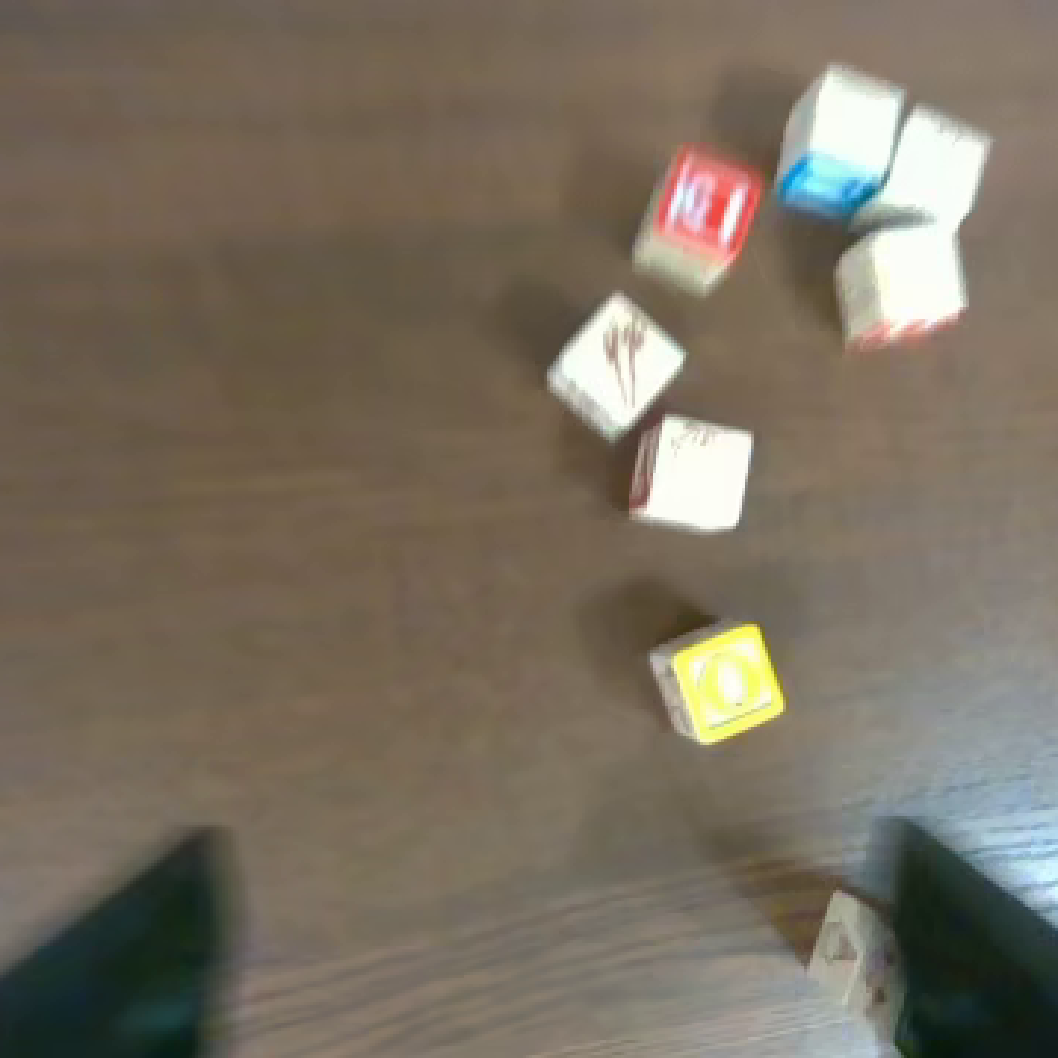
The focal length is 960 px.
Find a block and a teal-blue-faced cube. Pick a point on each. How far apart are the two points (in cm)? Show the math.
Block: pixel (613, 370), depth: about 30.5 cm
Teal-blue-faced cube: pixel (843, 122), depth: about 32.5 cm
Offset in the image plane: about 11.9 cm
Depth offset = 32.5 - 30.5 = 2.0 cm
Total distance = sqrt(offset in the image plane^2 + depth offset^2) = sqrt(11.9^2 + 2.0^2) = 12.1 cm
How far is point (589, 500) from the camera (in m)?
0.33
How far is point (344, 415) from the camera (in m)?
0.32
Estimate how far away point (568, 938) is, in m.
0.32
